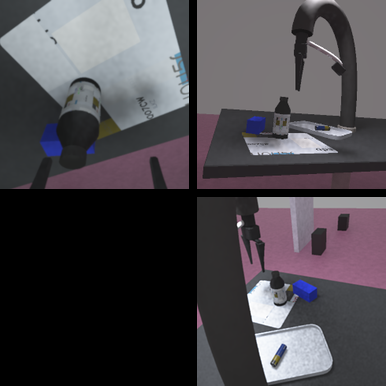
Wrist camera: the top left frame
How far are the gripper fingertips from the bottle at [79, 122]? 7.7 cm
